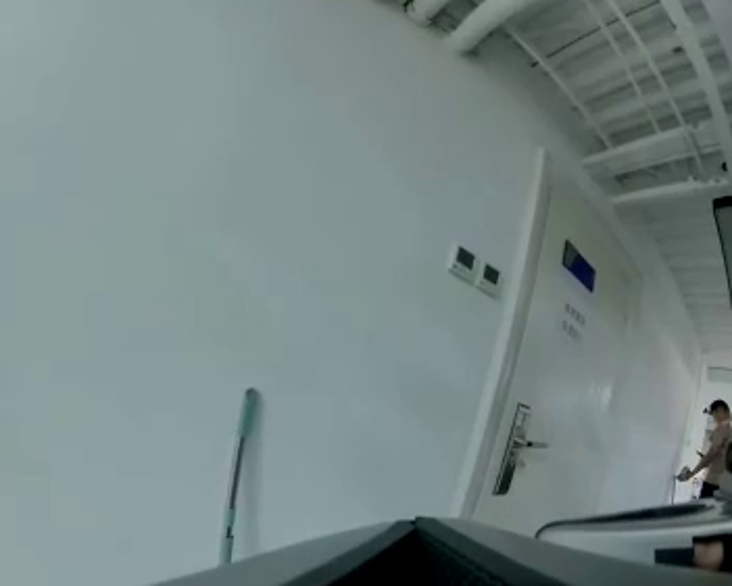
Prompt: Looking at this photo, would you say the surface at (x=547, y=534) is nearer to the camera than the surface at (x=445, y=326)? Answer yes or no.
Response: yes

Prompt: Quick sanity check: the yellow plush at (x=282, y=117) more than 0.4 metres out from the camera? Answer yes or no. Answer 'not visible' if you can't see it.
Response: not visible

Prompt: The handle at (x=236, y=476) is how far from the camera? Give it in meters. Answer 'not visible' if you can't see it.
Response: 0.555 metres

